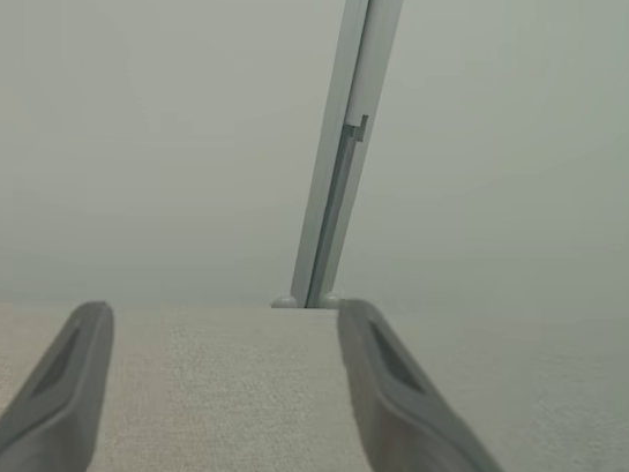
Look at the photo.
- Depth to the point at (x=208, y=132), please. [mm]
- Somewhere near 691 millimeters.
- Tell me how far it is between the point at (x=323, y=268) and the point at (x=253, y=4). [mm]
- Best guess: 365 millimeters.
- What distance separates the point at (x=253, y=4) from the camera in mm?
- That's 660 millimeters.
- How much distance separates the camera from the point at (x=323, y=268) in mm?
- Roughly 833 millimeters.
